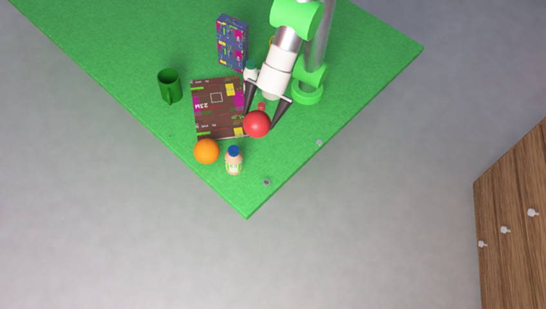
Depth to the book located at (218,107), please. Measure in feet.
roughly 4.0 feet

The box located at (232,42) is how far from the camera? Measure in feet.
roughly 4.0 feet

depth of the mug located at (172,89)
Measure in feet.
roughly 3.8 feet

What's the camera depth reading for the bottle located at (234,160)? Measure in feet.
roughly 3.4 feet

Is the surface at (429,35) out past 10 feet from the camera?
no

